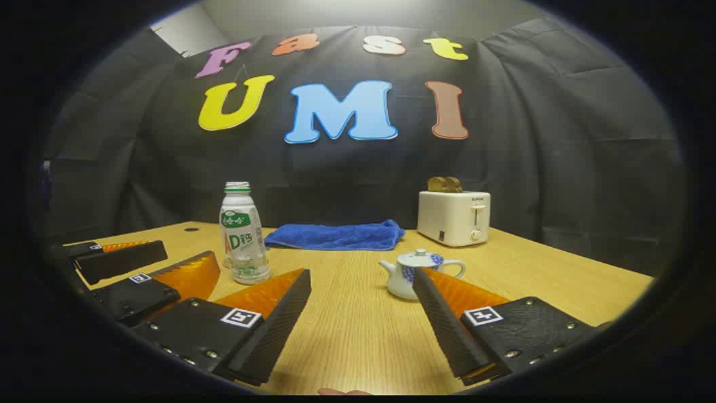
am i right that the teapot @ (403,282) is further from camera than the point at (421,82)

Nope

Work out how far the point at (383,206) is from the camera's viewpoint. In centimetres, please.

It's 64.5 cm away.

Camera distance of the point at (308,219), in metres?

It's 0.645 m away.

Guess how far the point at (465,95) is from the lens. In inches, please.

Approximately 23.4 in.

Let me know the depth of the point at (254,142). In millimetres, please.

It's roughly 602 mm from the lens.

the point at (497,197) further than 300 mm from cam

Yep

